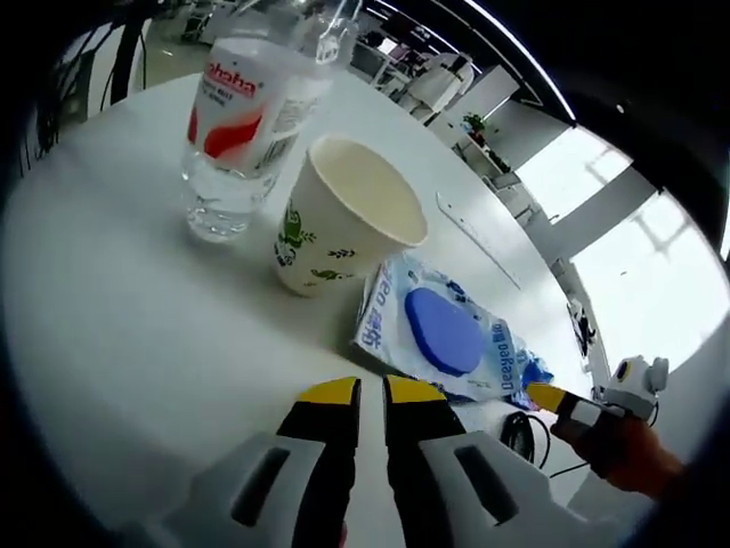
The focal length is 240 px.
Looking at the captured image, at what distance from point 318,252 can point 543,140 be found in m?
5.27

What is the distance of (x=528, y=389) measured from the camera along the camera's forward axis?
19.2 cm

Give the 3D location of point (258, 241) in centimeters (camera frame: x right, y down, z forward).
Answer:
(-7.8, -2.1, 15.1)

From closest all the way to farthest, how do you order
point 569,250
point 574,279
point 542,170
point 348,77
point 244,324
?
point 244,324
point 348,77
point 574,279
point 569,250
point 542,170

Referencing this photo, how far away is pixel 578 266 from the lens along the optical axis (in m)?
2.04

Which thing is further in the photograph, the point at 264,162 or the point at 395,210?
the point at 395,210

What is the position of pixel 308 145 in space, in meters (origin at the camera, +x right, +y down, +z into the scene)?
(-0.074, -0.148, 0.247)

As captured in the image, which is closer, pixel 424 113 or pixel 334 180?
pixel 334 180

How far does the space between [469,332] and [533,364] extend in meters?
0.16

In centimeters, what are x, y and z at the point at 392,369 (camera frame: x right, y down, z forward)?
(1.5, 7.0, 16.5)

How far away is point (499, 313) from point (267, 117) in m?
0.37

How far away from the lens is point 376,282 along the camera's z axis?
16.7 centimetres

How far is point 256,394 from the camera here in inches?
4.11

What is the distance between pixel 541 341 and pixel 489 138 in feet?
20.28

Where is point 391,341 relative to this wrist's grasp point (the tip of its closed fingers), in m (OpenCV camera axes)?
(0.016, -0.002, 0.040)

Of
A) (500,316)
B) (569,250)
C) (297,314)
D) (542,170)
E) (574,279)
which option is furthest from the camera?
(542,170)

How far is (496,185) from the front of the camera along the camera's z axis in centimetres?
273.4

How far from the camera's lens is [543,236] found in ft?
4.70

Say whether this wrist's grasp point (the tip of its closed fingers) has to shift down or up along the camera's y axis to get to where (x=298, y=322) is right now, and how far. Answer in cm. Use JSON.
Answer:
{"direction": "up", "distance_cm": 2.0}

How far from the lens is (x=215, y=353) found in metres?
0.10

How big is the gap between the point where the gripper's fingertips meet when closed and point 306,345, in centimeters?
4.0

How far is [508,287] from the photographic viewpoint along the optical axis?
41.5 centimetres

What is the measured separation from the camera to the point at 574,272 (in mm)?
2043

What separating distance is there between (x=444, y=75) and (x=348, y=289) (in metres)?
2.63

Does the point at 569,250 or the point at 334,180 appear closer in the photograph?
the point at 334,180

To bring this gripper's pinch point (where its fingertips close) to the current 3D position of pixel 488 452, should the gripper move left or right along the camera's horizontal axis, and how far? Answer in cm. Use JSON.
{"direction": "right", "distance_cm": 3.6}
